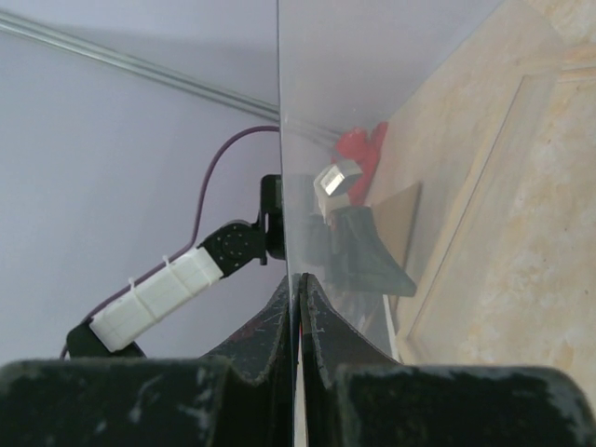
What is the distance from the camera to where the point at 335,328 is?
0.093m

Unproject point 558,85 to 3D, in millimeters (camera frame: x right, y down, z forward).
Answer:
(236, -125, 354)

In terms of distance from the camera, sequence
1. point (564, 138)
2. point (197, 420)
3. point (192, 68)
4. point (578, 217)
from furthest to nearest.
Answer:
point (192, 68), point (564, 138), point (578, 217), point (197, 420)

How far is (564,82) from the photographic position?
0.346 meters

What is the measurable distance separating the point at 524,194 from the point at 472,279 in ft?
0.314

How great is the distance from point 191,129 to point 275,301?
3.081 ft

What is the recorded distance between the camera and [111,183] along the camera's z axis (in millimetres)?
925

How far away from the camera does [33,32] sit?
912 millimetres

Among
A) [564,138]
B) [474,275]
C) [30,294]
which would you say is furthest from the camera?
[30,294]

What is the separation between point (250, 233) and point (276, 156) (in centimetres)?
52.0

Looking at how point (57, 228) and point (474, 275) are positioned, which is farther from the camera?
point (57, 228)

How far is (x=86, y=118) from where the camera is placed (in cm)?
93.6

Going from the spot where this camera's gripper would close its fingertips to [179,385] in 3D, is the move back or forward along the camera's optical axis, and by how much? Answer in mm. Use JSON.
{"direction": "back", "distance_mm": 116}

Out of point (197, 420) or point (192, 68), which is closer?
point (197, 420)

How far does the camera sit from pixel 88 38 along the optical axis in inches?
36.60

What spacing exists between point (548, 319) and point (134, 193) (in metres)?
0.864

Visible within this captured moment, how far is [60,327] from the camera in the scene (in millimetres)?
854

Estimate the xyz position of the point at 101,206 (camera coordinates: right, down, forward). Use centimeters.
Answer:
(-44.0, -3.8, 91.2)

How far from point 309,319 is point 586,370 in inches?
9.51

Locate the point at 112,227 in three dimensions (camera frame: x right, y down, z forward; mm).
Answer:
(-414, 9, 909)

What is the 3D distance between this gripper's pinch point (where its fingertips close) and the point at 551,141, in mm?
306

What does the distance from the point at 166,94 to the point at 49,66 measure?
0.852ft

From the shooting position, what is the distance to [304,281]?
13.5cm

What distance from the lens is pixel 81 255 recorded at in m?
0.887

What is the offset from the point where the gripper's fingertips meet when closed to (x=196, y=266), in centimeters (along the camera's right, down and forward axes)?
(-13.1, 3.5, 37.6)

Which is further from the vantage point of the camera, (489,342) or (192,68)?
(192,68)

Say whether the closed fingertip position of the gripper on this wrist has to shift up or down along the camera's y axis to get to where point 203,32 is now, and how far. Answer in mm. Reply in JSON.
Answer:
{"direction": "up", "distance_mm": 402}
